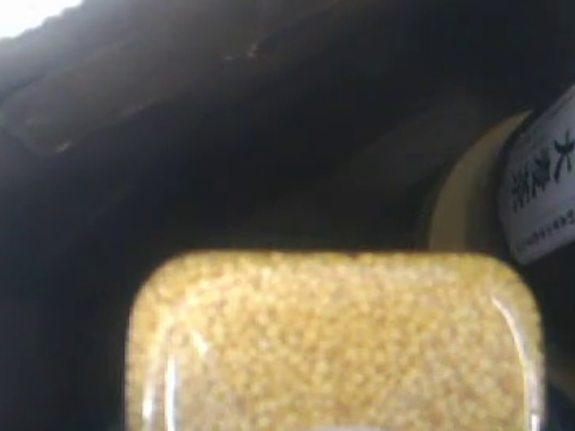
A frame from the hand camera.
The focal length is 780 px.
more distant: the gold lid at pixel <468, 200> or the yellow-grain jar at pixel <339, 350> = gold lid
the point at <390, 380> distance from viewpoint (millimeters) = 93
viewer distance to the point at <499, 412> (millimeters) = 92
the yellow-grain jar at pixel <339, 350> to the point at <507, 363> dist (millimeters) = 20
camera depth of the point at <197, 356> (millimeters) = 93
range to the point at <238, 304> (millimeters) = 94
